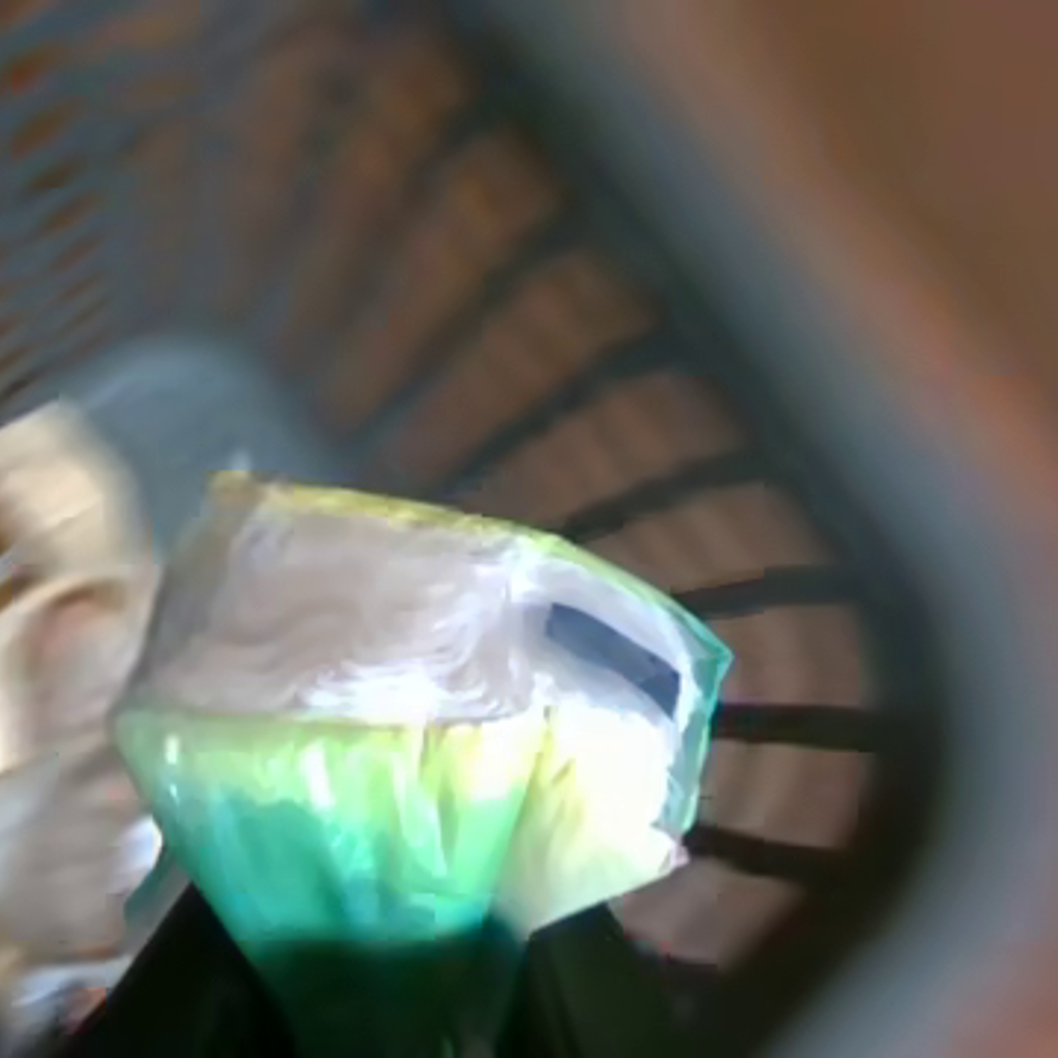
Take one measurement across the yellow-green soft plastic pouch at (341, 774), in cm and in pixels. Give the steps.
Real span ~ 4.3 cm
Edges: (115, 724), (683, 850)
Span in the image = sqrt((683 - 115)**2 + (850 - 724)**2) = 582 px
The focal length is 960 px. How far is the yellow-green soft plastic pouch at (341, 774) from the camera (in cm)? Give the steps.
Distance = focal length * real span / span in the image = 960 * 4.3 / 582 = 7.1 cm
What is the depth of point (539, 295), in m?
0.255
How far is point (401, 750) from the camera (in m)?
0.066
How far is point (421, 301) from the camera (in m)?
0.305
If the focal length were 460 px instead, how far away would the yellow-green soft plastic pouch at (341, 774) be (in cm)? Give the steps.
Distance = focal length * real span / span in the image = 460 * 4.3 / 582 = 3.4 cm
